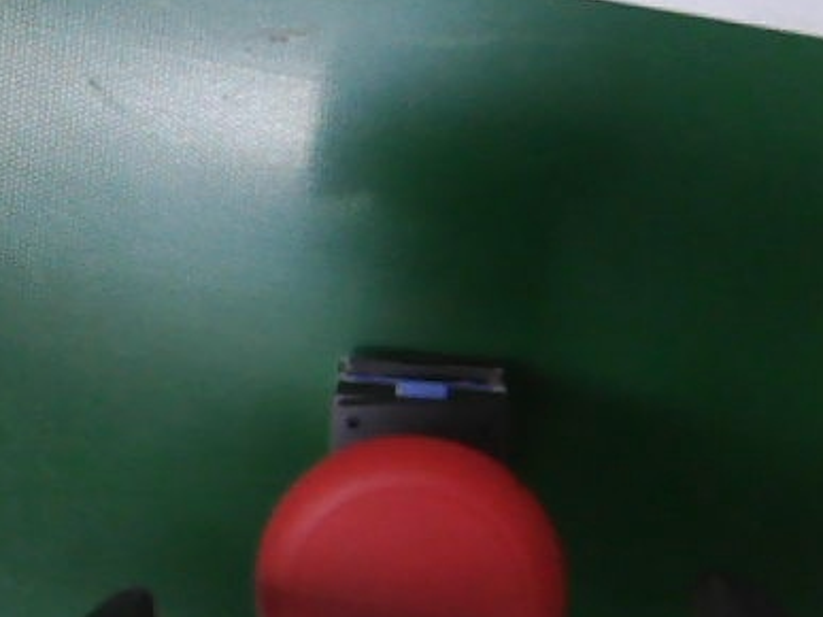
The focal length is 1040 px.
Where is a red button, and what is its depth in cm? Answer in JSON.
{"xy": [409, 577], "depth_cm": 13.3}
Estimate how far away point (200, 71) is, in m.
0.187
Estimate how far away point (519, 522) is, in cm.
13.4
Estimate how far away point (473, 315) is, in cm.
19.5
